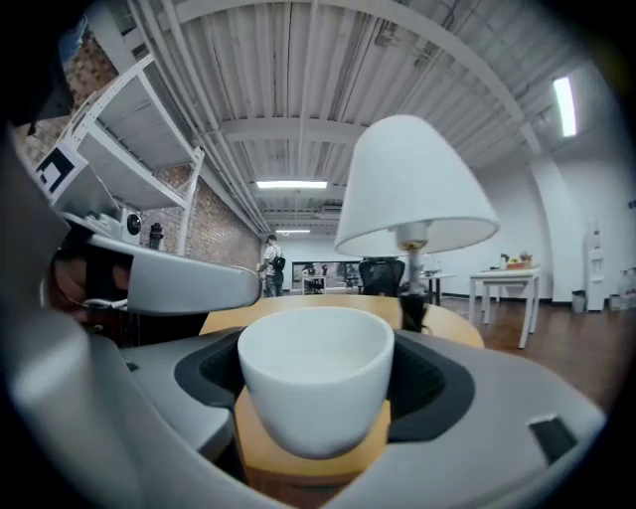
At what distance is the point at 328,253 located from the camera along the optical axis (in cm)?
488.0

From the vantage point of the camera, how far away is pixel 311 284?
4.532m

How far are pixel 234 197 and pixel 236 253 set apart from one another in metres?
1.234

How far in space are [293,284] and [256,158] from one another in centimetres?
358.1

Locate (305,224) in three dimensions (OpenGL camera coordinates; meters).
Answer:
(-0.369, 0.926, -4.625)

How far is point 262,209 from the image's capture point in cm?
408.3

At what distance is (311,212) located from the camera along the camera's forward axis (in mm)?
4294

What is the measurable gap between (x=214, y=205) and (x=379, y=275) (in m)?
2.694

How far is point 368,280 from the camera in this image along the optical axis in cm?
162.4

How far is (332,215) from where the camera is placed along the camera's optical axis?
4044 millimetres

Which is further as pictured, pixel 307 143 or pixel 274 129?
pixel 307 143

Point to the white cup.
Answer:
[316,374]

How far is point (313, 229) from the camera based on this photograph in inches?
191.60

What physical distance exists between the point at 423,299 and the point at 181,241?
132.8cm

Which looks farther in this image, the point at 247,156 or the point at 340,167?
the point at 340,167

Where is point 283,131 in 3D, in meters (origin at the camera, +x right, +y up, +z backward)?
(-0.404, 1.467, -1.483)

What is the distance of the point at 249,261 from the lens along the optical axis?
406.8cm
